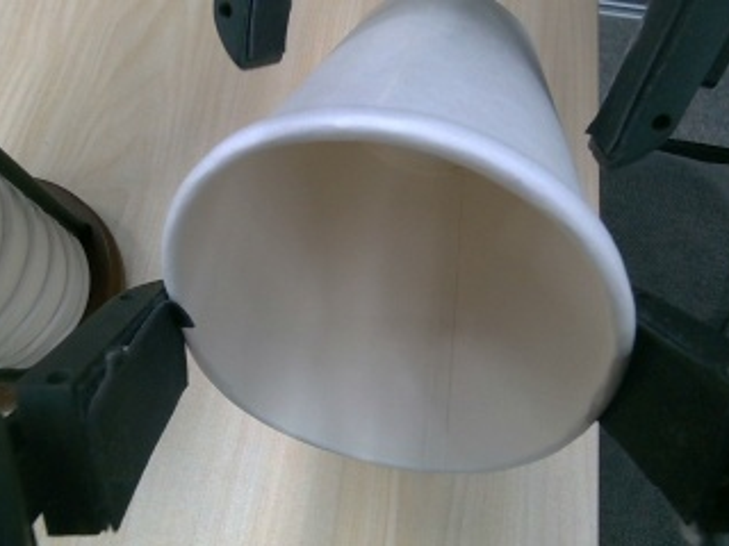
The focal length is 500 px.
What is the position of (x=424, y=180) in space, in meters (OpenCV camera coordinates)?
(0.018, -0.028, 0.151)

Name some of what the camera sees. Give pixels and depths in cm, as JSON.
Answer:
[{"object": "open cup", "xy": [395, 283], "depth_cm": 12.7}]

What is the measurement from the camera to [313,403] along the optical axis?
102mm

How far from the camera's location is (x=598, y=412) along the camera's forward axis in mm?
80

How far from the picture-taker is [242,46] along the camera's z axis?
105 millimetres

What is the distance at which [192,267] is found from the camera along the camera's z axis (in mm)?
81

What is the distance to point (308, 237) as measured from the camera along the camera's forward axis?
0.114 metres

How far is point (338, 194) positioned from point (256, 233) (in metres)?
0.038

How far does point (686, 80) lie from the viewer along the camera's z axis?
91 mm

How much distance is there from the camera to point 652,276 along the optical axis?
1.121ft

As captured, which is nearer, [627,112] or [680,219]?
[627,112]

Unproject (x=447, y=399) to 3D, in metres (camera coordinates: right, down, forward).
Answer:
(0.017, 0.026, 0.103)

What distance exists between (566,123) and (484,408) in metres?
0.216

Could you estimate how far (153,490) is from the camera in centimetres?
19.7

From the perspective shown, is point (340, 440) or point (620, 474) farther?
point (620, 474)

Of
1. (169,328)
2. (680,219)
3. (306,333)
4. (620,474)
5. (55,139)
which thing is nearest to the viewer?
(169,328)

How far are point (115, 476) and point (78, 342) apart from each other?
1.9cm

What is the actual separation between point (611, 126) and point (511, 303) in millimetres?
40
